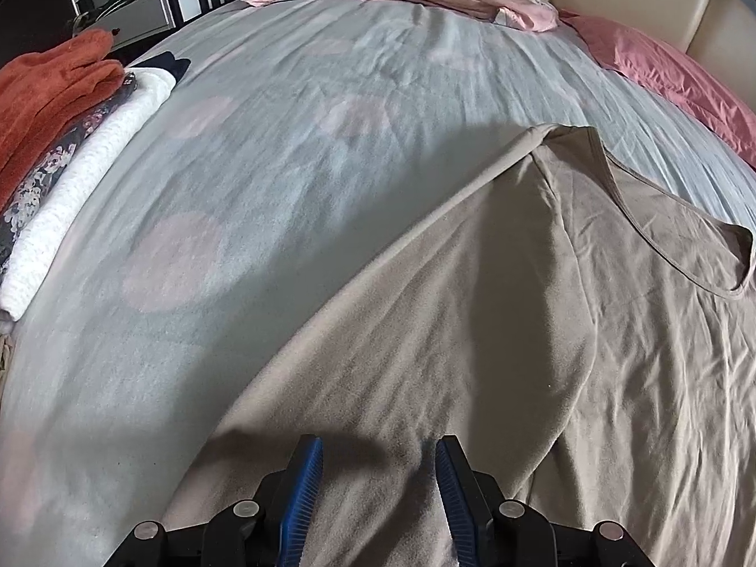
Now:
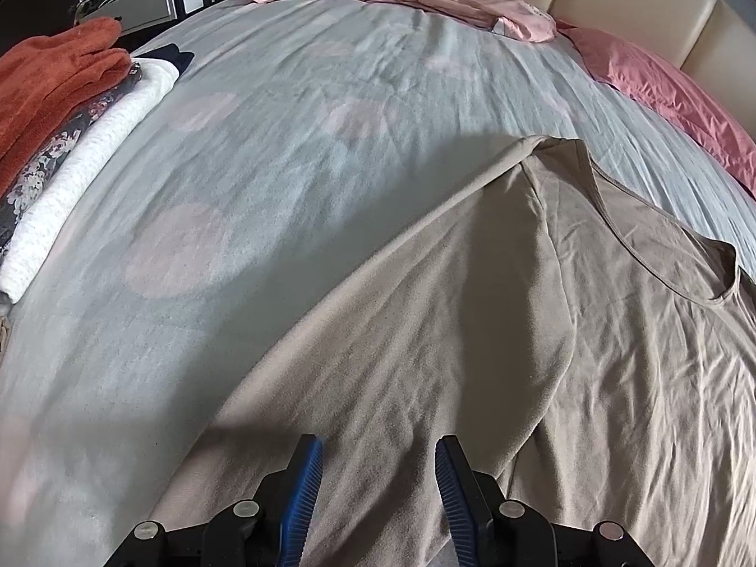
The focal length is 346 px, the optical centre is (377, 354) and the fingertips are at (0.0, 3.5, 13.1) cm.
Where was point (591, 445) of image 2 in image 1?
[615, 456]
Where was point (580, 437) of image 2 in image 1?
[603, 448]
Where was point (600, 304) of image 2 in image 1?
[622, 302]
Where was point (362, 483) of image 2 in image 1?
[367, 506]
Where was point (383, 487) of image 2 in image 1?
[389, 509]
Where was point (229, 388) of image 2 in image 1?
[227, 403]
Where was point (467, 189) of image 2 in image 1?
[475, 183]
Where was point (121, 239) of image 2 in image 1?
[119, 251]
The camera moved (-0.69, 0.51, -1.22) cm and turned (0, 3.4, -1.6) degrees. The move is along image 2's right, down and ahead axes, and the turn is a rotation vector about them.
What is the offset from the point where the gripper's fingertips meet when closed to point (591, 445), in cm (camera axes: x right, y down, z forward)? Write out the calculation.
In image 1: (615, 456)
Lens distortion: too large to triangulate
Depth by eye ≈ 15.6 cm
Right of the camera ≈ 11.6 cm
Down from the camera ≈ 4.9 cm
Offset = (right, down, depth) - fingertips = (11.6, 4.9, 15.6) - (0.0, 3.5, 13.1) = (11.6, 1.4, 2.5) cm
Between the fingers? no
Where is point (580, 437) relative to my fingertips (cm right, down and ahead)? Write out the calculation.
In image 1: (603, 448)
Lens distortion: too large to triangulate
Depth by eye ≈ 15.7 cm
Right of the camera ≈ 10.8 cm
Down from the camera ≈ 4.4 cm
Offset = (right, down, depth) - fingertips = (10.8, 4.4, 15.7) - (0.0, 3.5, 13.1) = (10.8, 0.9, 2.6) cm
Between the fingers? no
